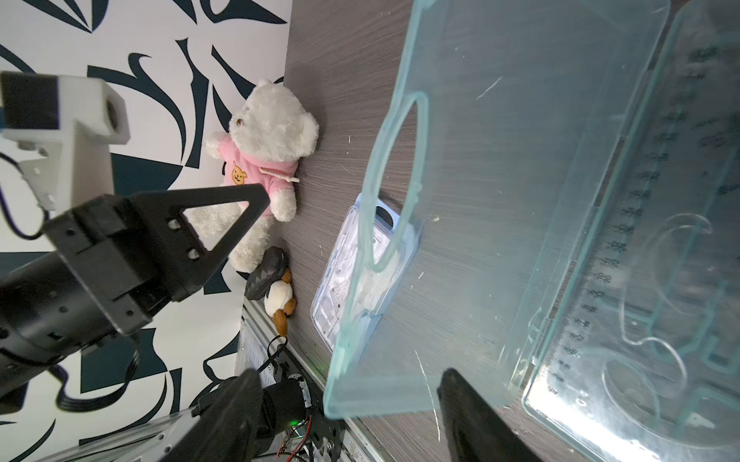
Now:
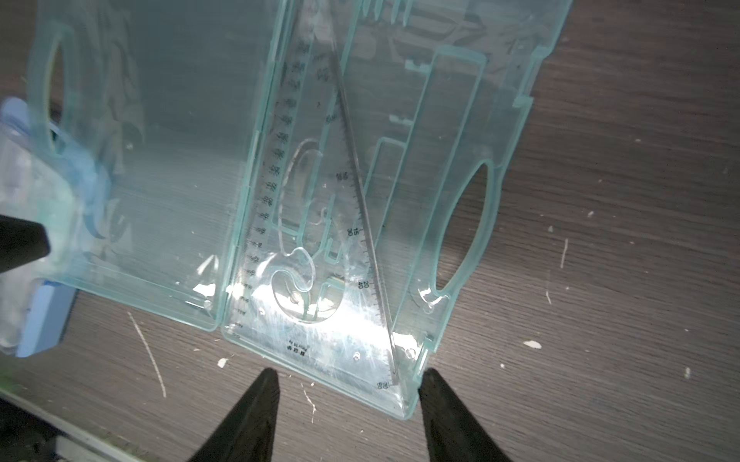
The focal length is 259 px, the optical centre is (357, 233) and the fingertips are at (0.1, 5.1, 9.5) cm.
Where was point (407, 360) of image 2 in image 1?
out of view
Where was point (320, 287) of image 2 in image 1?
[688, 397]
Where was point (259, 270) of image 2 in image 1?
[583, 350]
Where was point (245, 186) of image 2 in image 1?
[567, 260]
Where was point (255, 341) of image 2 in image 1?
[569, 430]
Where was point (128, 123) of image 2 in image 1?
[438, 201]
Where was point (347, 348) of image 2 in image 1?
out of view
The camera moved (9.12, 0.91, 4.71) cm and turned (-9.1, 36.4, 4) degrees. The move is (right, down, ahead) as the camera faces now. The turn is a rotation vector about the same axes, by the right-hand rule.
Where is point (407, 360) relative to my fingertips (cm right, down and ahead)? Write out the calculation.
Match in image 1: out of view, so can't triangulate
Depth by eye ~ 17.9 cm
Right of the camera ~ 3.5 cm
Down from the camera ~ 8.3 cm
From the fingertips = (right, down, depth) - fingertips = (3.5, 8.3, 17.9) - (0.1, 5.1, 9.5) = (3.4, 3.2, 8.4) cm
Between the fingers? no
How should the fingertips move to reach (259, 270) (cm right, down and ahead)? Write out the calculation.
Match in image 1: (583, 350)
Lens distortion: small
Corrected for the turn = (583, 350) rotated by (9.1, -36.4, -4) degrees = (378, 274)
Disparity in x = 378 - 259 = 119 px
Pixels from centre = 378 - 357 = 21 px
Depth = (focal length * move right - pixels from centre * move ahead) / disparity = (259 * 9.12 - 21 * 4.71) / 119 = (2362.08 - 98.91) / 119 = 2263.17 / 119 = 19.0 cm
Right of the camera ~ -7.2 cm
Down from the camera ~ 2.5 cm
From the fingertips = (right, down, depth) - fingertips = (-7.2, 2.5, 19.0) - (0.1, 5.1, 9.5) = (-7.3, -2.6, 9.5) cm
Between the fingers? no
